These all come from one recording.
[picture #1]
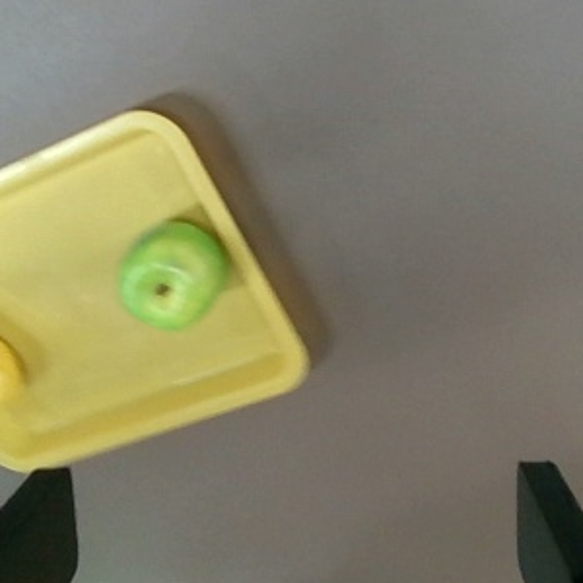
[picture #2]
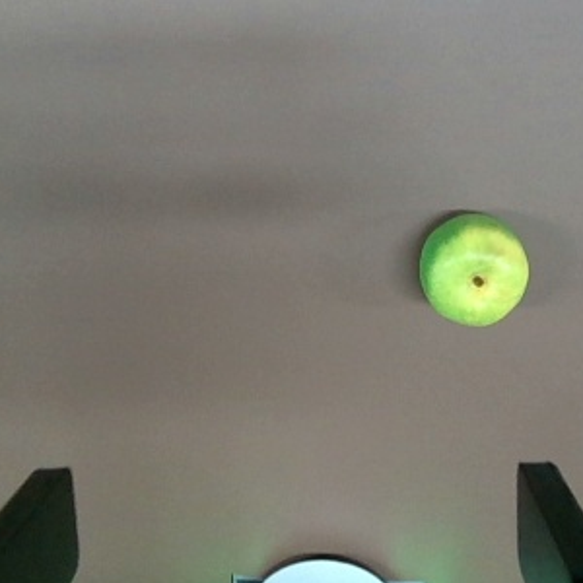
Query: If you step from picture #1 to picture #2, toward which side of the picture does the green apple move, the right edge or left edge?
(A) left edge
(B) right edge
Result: B
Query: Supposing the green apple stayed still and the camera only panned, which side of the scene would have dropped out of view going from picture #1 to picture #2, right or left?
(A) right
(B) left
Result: A
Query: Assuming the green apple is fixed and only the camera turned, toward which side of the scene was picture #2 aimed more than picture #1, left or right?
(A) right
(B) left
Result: B
